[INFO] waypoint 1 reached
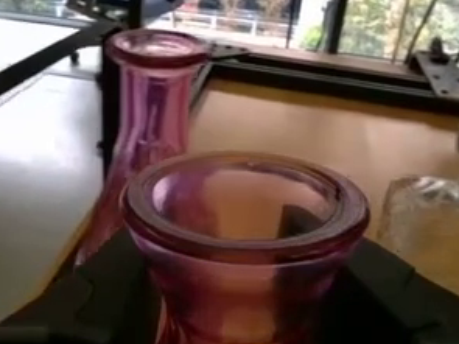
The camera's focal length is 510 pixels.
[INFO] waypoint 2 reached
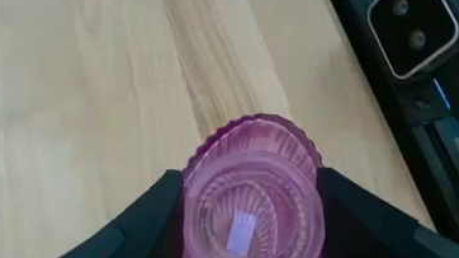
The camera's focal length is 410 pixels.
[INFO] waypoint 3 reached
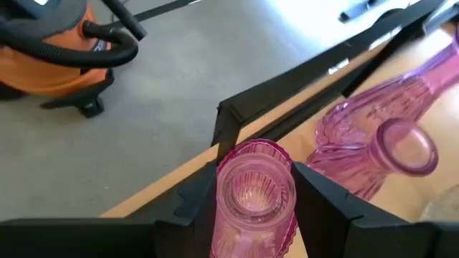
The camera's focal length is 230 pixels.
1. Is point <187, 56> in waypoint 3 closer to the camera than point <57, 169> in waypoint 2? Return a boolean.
False
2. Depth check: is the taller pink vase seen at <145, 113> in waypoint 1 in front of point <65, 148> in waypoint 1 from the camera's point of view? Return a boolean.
True
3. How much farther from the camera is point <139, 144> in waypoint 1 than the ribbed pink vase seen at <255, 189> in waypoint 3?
7.6 cm.
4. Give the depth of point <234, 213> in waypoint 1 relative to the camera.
10.5 cm.
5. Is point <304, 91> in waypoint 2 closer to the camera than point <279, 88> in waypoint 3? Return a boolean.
False
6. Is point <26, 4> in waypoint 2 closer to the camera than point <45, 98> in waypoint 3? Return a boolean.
True
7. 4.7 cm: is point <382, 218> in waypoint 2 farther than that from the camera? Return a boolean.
True
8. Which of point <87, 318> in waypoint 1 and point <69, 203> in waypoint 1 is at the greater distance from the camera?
Point <69, 203> in waypoint 1.
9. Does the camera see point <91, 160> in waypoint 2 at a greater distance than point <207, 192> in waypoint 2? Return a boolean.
True
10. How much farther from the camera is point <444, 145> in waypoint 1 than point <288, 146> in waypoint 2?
45.3 cm.
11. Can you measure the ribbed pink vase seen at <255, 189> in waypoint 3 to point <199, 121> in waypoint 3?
115.2 cm.
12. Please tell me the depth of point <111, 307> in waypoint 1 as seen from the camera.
6.3 cm.
